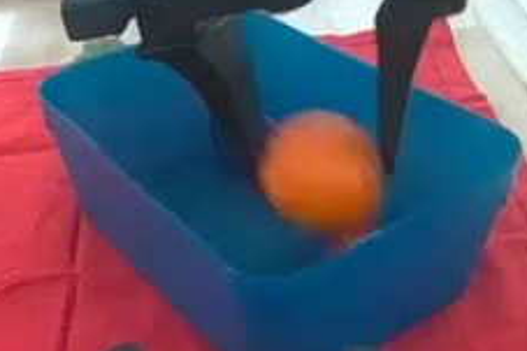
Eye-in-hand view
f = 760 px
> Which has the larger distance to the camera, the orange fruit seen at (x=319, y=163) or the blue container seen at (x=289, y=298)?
The orange fruit sits farther back.
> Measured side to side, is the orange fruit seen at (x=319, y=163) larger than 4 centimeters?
yes
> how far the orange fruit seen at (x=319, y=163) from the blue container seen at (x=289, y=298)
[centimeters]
Looks like 9.7 centimeters.
